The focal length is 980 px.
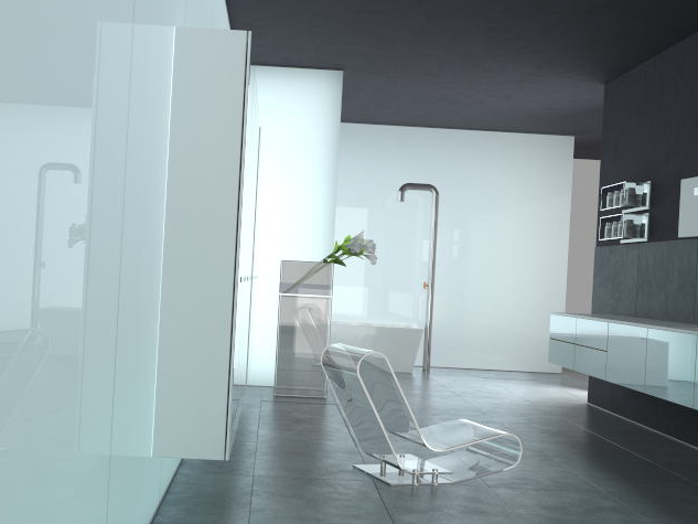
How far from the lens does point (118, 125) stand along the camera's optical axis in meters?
3.44

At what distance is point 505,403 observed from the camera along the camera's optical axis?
11.3 meters

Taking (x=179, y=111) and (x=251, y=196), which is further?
(x=251, y=196)

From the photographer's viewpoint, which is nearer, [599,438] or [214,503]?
[214,503]

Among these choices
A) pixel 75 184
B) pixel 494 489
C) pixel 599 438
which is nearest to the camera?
pixel 75 184

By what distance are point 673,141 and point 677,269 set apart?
129 centimetres

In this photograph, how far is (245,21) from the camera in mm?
9577

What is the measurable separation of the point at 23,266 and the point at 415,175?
13.5m

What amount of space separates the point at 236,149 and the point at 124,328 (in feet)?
4.94

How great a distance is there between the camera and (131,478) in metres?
4.26

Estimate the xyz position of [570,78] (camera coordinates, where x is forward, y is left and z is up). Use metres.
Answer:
(11.55, -2.57, 2.13)

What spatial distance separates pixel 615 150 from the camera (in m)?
11.3

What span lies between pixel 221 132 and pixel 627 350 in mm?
4820

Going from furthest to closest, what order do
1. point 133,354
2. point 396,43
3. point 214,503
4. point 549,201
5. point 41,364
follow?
point 549,201, point 396,43, point 214,503, point 133,354, point 41,364

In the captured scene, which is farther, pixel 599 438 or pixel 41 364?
pixel 599 438

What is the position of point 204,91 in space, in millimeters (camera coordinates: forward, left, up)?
(5011, 743, 878)

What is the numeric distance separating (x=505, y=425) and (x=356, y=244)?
2.50 m

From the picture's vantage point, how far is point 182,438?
4979 millimetres

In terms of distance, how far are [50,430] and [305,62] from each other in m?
9.13

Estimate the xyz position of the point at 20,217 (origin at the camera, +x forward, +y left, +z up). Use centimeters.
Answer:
(217, 74, 10)

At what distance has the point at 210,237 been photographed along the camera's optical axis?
16.4 feet

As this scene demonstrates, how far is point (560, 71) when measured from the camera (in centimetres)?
1117

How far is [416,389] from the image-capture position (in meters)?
12.1
